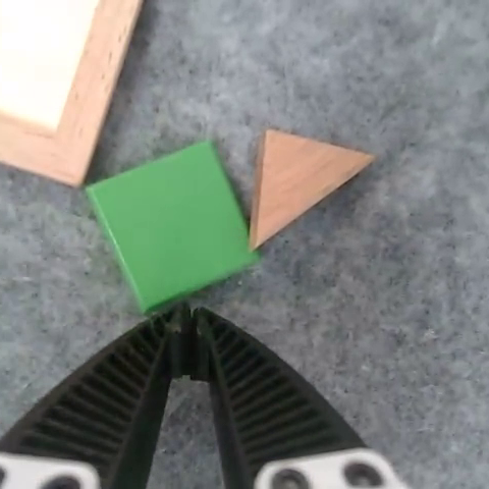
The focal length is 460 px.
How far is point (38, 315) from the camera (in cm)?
12.1
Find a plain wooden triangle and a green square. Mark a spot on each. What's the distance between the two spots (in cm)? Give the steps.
Plain wooden triangle: pixel (295, 173), depth ≈ 12.6 cm
Green square: pixel (171, 225), depth ≈ 11.9 cm
Offset in the image plane ≈ 3.6 cm
Depth offset = 12.6 - 11.9 = 0.7 cm
Straight-line distance = √(offset in the image plane² + depth offset²) = √(3.6² + 0.7²) = 3.7 cm
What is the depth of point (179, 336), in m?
0.113
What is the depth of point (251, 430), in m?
0.085
